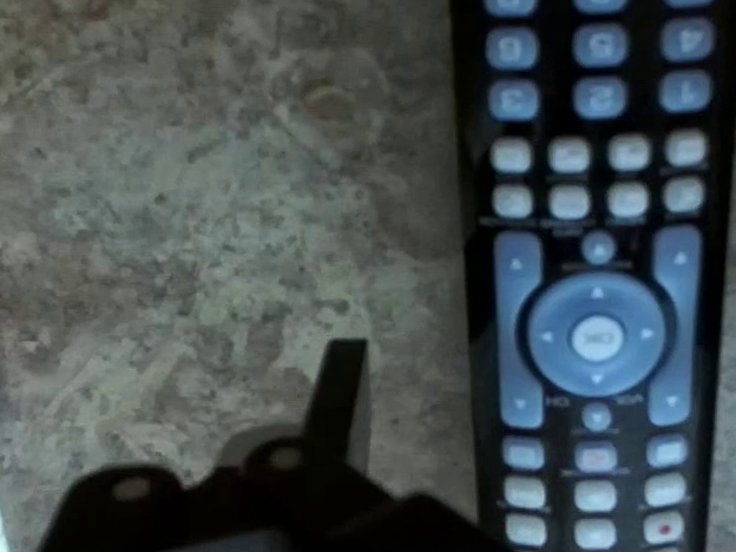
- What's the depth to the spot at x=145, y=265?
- 18.9 cm
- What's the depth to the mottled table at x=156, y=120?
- 17.5 cm
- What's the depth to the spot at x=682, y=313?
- 15.1 cm
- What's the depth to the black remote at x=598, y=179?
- 14.2 cm
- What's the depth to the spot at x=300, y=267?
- 18.5 cm
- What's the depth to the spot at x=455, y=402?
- 19.5 cm
